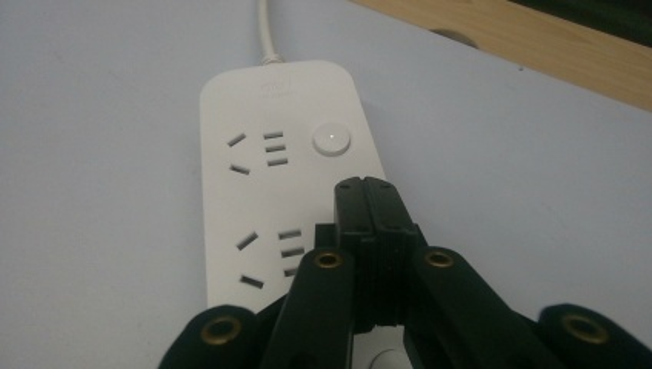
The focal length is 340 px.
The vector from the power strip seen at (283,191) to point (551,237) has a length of 12.1 cm.
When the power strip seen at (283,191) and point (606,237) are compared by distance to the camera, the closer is the power strip seen at (283,191).
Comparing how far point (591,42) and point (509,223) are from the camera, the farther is point (591,42).
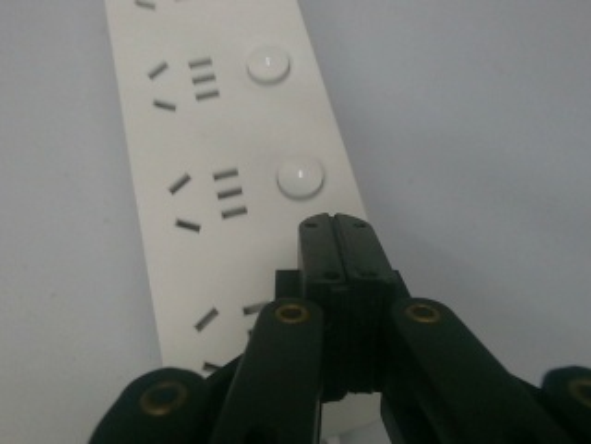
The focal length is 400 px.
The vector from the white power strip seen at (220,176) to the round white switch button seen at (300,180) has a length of 2.4 cm.
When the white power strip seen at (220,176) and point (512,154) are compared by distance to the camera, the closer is the white power strip seen at (220,176).
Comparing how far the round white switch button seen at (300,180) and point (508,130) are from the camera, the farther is point (508,130).
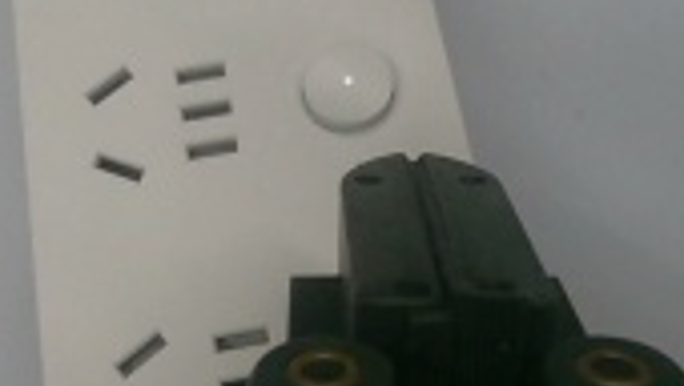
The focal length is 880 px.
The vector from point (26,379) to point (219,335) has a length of 4.8 cm.
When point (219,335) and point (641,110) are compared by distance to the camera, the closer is point (219,335).
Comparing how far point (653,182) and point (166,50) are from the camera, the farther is point (653,182).
